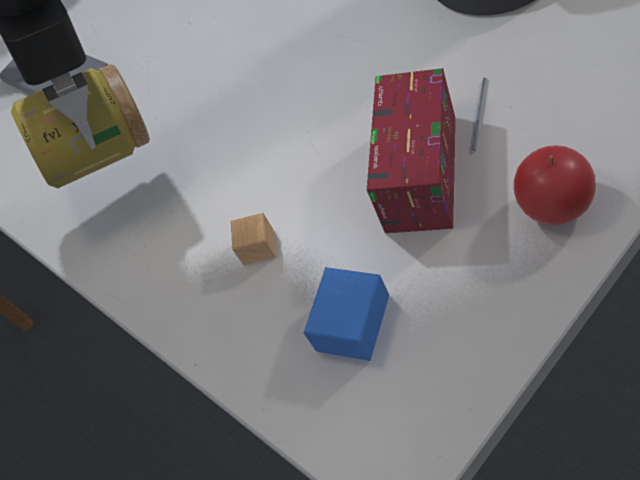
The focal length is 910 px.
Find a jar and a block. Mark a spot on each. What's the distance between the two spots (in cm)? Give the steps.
Jar: at (66, 140), depth: about 78.3 cm
Block: at (347, 313), depth: about 73.9 cm
Gap in the image plane: about 28.2 cm
Depth gap = 78.3 - 73.9 = 4.4 cm
Distance = sqrt(gap in the image plane^2 + depth gap^2) = sqrt(28.2^2 + 4.4^2) = 28.5 cm
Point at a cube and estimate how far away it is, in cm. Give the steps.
Pixel: (253, 239)
Opposite edges: (247, 216), (258, 261)
Apparent size = sqrt((258 - 247)^2 + (261 - 216)^2) = 46 px
Physical size: about 4.2 cm
Distance from the camera = focal length * physical size / apparent size = 910 * 4.2 / 46 = 83.1 cm
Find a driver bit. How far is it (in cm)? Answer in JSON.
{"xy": [479, 114], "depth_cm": 85.0}
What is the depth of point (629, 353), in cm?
152.1
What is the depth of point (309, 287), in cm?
80.9
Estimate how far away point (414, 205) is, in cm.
77.1
